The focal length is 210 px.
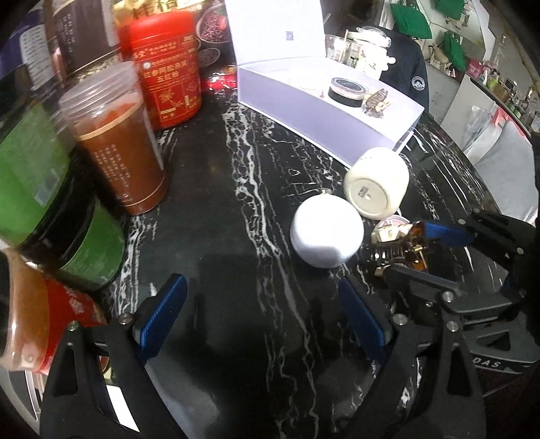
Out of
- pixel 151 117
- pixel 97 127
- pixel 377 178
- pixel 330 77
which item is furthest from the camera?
pixel 330 77

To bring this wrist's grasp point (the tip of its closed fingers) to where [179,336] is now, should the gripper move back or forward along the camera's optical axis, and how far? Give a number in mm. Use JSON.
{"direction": "back", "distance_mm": 23}

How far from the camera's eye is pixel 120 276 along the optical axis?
12.2cm

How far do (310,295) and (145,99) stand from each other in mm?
236

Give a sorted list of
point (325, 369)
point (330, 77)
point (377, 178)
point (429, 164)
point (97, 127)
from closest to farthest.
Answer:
1. point (97, 127)
2. point (325, 369)
3. point (377, 178)
4. point (429, 164)
5. point (330, 77)

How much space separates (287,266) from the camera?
5.54 inches

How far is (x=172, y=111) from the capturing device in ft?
0.642

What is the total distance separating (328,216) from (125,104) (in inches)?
5.54

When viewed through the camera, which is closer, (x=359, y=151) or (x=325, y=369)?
(x=325, y=369)

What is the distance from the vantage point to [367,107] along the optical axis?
26.7cm

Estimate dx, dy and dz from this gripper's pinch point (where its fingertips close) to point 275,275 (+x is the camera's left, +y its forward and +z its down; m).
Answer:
(-0.007, 0.006, 0.005)

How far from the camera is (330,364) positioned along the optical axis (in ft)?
0.339

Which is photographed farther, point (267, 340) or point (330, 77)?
point (330, 77)

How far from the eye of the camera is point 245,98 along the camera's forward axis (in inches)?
9.70

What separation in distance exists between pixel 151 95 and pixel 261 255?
0.193 meters

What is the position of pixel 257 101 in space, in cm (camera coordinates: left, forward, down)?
(1.0, 23.7, -14.8)

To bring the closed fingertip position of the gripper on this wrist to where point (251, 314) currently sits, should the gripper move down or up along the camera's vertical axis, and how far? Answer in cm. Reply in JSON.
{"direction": "down", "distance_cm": 2.6}

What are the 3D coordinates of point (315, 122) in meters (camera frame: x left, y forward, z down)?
(-0.054, 0.200, -0.101)

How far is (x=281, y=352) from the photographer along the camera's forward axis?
10.8cm

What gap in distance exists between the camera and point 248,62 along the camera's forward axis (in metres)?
0.219

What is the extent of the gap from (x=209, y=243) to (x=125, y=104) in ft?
0.362

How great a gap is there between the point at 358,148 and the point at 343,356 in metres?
0.183

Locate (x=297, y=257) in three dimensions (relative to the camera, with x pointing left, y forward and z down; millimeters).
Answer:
(-23, 145, 29)

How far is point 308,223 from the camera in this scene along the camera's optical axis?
123mm

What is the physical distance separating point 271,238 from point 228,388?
0.109 meters

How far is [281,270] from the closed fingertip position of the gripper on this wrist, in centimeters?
1.5

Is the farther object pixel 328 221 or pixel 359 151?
pixel 359 151
